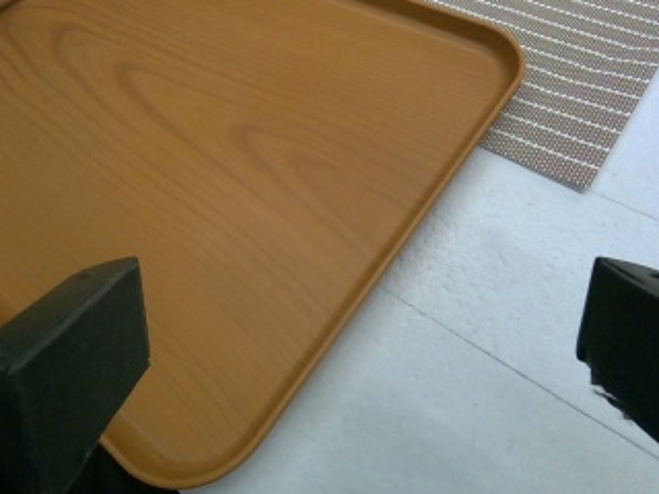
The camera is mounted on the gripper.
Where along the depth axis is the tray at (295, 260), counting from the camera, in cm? roughly 19.6 centimetres
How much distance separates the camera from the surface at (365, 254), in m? roughly 0.195 metres
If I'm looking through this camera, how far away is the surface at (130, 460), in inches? roughly 6.2 inches
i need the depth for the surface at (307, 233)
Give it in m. roughly 0.202 metres
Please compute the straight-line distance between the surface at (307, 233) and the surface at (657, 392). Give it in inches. roughly 5.8 inches
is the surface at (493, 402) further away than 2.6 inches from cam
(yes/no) yes
